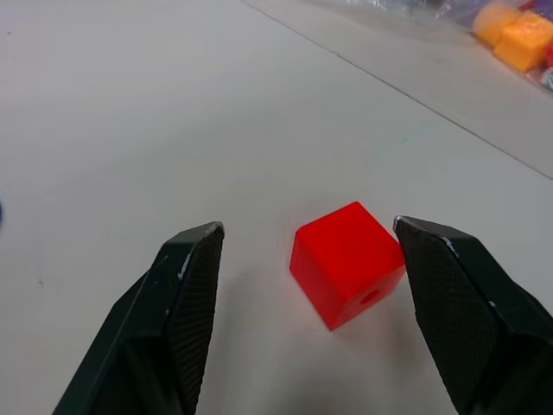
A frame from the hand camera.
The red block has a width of 36 millimeters.
